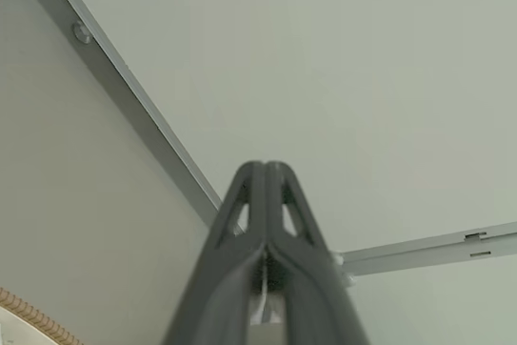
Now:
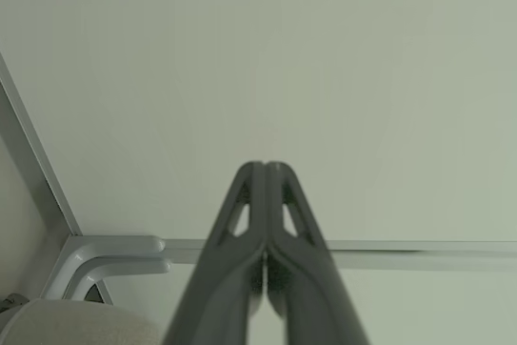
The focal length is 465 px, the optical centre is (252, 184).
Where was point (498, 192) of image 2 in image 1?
out of view
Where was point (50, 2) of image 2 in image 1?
[192, 57]
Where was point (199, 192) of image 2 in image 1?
[365, 195]
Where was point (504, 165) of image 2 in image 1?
out of view
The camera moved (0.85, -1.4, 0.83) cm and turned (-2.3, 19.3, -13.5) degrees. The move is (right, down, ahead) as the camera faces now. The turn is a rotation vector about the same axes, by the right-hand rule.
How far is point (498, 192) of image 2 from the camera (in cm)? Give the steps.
In image 1: out of view, so can't triangulate
Depth ≈ 75.3 cm
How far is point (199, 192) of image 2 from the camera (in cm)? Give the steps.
In image 1: (365, 195)
Lens distortion: small
With the camera's turn undone = (365, 195) rotated by (2.3, -19.3, 13.5) degrees = (204, 183)
Shift in y = 183 − 192 = -9 px, too small to triangulate
Depth ≈ 79.8 cm
